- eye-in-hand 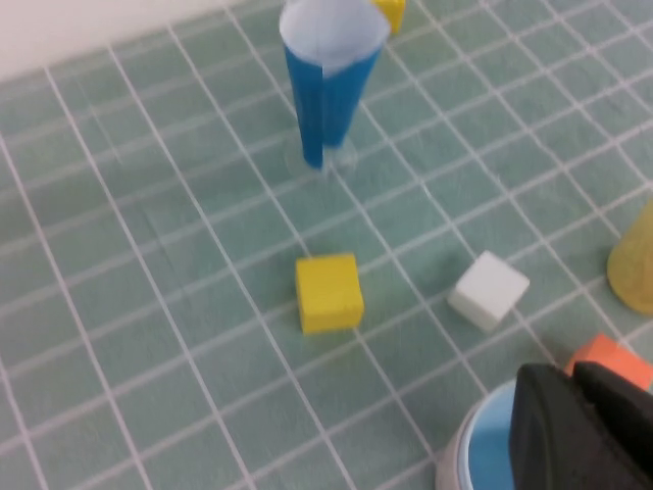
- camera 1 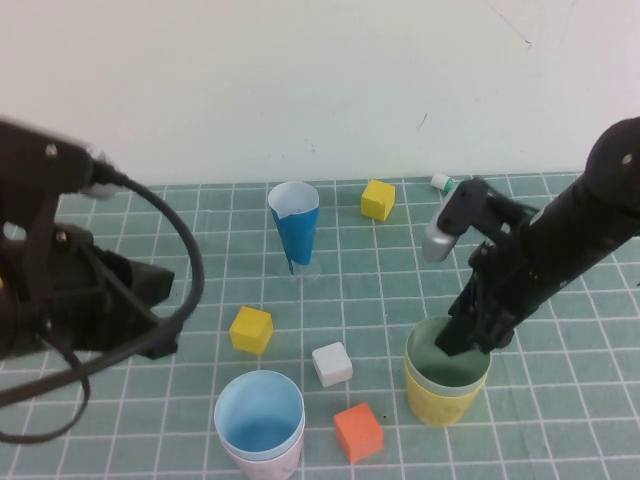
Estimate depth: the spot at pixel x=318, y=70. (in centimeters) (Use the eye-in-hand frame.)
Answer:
33.8 cm
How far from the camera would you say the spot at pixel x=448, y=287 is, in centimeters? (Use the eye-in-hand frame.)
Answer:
41.9 cm
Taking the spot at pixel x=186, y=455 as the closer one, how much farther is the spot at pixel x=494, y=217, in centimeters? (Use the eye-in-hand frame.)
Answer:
8.8 cm
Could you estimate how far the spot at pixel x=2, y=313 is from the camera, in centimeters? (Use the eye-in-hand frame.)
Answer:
39.3 cm
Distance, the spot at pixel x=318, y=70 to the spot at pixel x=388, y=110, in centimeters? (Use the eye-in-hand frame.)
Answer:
16.1 cm
